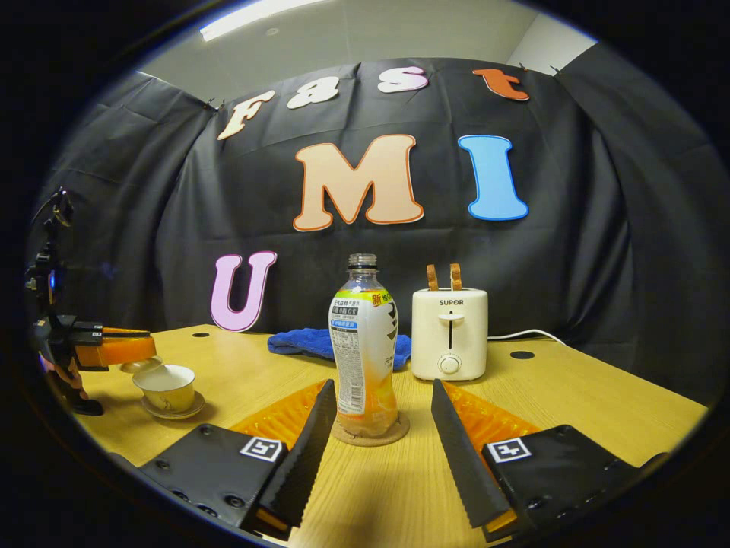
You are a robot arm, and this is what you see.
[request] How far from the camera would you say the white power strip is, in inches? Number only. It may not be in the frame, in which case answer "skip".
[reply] skip
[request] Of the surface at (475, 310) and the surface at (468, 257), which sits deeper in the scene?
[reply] surface at (468, 257)
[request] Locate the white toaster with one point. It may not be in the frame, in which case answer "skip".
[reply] (449, 333)
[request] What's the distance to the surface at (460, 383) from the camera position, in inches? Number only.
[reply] 13.0
